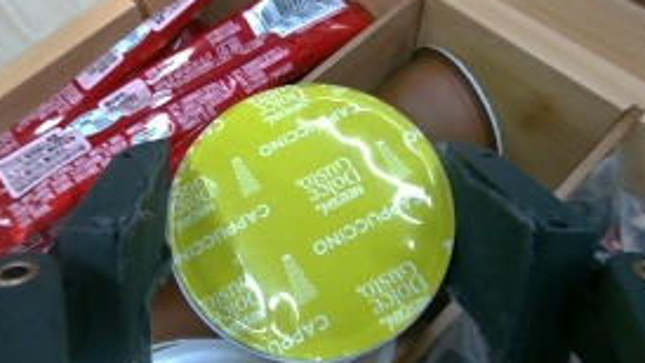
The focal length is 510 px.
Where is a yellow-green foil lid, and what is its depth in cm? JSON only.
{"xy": [309, 229], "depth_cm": 8.8}
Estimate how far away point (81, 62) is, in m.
0.176
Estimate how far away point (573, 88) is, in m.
0.142
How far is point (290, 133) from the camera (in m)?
0.094
